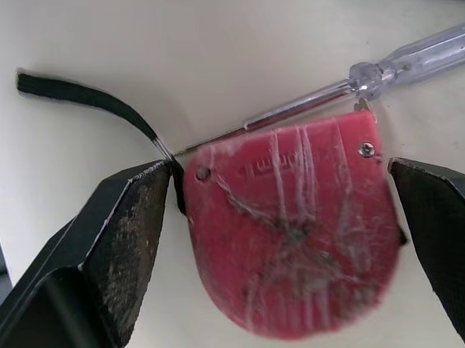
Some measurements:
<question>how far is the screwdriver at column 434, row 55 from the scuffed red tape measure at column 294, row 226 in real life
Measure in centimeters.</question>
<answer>About 7.2 cm.</answer>
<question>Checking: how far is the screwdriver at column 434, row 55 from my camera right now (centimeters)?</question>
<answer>About 10.3 cm.</answer>
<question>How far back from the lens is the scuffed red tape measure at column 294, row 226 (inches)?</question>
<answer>About 3.3 in.</answer>
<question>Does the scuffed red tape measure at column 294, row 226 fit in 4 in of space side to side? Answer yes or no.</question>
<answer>Yes.</answer>
